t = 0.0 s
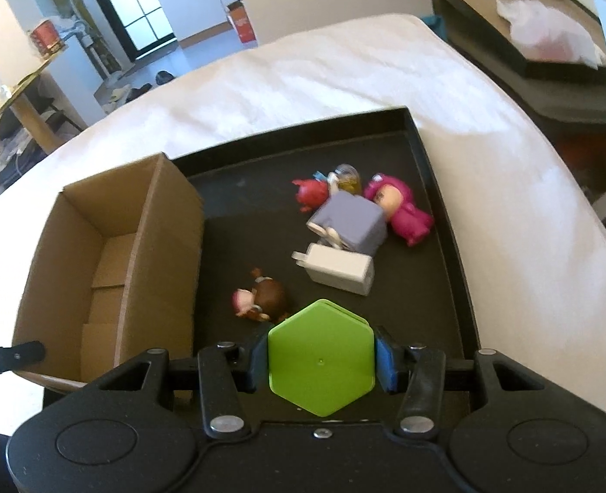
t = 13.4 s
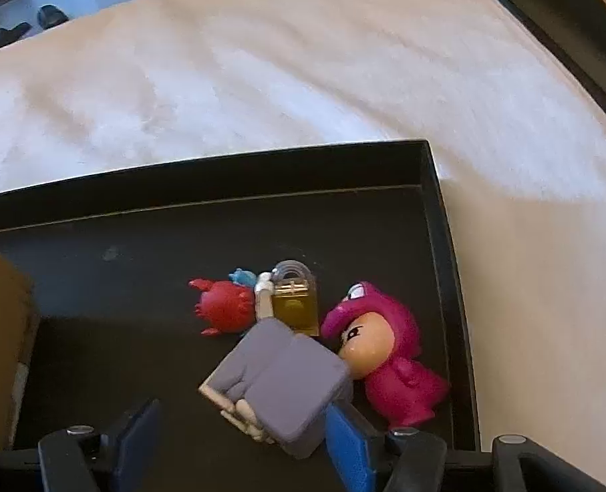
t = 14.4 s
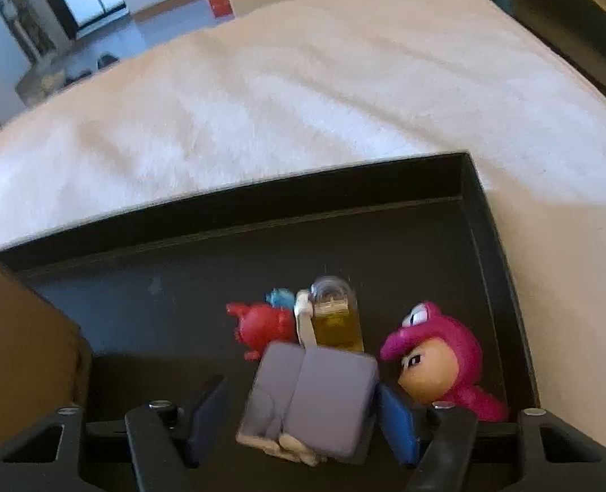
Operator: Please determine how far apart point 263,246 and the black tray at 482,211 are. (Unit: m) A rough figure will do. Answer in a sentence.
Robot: The actual distance between point 263,246 and the black tray at 482,211 is close to 0.13 m.
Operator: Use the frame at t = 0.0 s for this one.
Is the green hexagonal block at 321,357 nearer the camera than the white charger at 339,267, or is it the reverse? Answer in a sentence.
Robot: Of the white charger at 339,267 and the green hexagonal block at 321,357, the one nearer the lens is the green hexagonal block.
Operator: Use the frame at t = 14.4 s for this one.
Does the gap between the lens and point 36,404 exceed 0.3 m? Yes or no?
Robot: no
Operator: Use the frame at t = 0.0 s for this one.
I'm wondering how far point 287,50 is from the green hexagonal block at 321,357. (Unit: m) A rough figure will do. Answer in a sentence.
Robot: The green hexagonal block at 321,357 and point 287,50 are 0.62 m apart.
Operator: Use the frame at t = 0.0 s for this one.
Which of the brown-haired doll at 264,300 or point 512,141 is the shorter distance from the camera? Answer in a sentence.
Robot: Checking the brown-haired doll at 264,300 against point 512,141, the one with less depth is the brown-haired doll at 264,300.
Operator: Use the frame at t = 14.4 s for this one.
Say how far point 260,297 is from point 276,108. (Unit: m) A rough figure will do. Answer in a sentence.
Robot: Going straight from point 260,297 to point 276,108 covers 0.20 m.
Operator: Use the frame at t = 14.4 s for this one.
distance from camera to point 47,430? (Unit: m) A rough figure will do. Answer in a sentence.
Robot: By my estimate, point 47,430 is 0.07 m from the camera.
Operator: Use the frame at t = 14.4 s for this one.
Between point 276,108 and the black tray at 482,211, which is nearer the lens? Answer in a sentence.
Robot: Looking at the black tray at 482,211 and point 276,108, the camera sits closer to the black tray at 482,211.
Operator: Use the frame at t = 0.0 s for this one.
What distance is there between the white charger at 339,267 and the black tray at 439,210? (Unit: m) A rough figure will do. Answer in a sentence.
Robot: distance from the white charger at 339,267 to the black tray at 439,210 is roughly 0.10 m
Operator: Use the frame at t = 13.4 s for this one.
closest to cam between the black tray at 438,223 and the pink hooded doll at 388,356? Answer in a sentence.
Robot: Comparing the black tray at 438,223 and the pink hooded doll at 388,356, the smaller distance from the camera belongs to the pink hooded doll.
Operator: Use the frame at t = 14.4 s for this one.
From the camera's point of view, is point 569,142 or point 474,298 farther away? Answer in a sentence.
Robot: Of point 474,298 and point 569,142, the camera is farther from point 569,142.
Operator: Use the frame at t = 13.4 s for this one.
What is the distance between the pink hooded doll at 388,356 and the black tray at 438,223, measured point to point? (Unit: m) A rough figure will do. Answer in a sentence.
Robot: As the crow flies, the pink hooded doll at 388,356 to the black tray at 438,223 is 0.08 m.
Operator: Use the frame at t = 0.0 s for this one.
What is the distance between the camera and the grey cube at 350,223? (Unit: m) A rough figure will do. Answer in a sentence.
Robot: The grey cube at 350,223 sits 0.24 m from the camera.
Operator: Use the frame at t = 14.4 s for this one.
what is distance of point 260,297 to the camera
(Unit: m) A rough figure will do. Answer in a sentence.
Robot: The range from the camera to point 260,297 is 0.23 m.
